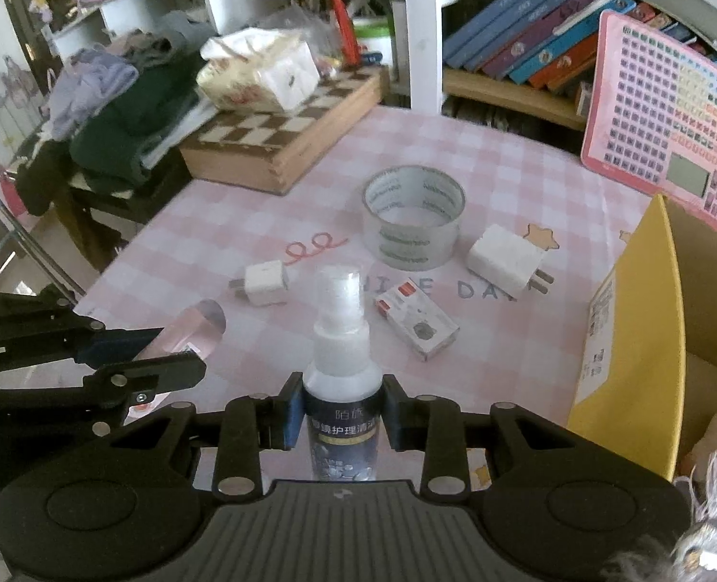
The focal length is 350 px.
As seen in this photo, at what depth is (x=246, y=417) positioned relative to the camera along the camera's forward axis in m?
0.082

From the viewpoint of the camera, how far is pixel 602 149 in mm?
335

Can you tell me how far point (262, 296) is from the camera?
258 millimetres

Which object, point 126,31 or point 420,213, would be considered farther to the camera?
point 126,31

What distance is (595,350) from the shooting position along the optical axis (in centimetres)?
19.9

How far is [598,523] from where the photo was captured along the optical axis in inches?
1.53

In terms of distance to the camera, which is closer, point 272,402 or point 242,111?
point 272,402

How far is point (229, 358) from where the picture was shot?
245mm

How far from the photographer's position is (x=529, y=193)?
0.331 m

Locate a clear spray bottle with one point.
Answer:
(342, 362)

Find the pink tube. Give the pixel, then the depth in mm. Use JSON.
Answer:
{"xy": [195, 328], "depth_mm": 151}

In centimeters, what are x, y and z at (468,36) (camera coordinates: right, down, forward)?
(16.1, -36.1, 39.7)

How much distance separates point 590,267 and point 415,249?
165 mm

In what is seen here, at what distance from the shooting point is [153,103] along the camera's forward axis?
377 millimetres

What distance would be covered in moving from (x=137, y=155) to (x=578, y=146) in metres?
0.579

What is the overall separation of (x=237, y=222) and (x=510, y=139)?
0.339 meters

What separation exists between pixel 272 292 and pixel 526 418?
8.09 inches

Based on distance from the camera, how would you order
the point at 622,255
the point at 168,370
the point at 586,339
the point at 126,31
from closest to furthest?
the point at 168,370 → the point at 622,255 → the point at 586,339 → the point at 126,31

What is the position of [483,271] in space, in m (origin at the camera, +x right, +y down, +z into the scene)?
(0.096, -0.015, 0.263)
